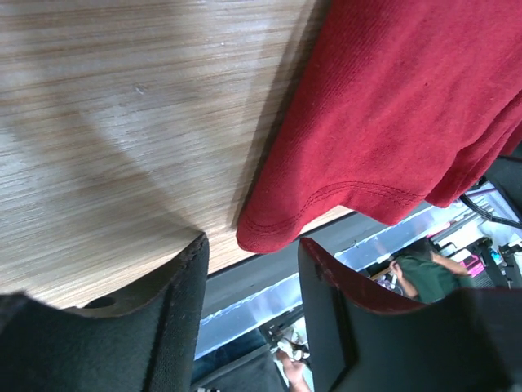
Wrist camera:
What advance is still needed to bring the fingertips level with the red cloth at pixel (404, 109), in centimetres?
1.4 centimetres.
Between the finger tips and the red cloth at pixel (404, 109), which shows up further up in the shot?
The red cloth at pixel (404, 109).
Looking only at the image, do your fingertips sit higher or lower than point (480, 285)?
Higher.
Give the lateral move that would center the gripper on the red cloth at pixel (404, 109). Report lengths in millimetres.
Right 54 millimetres.
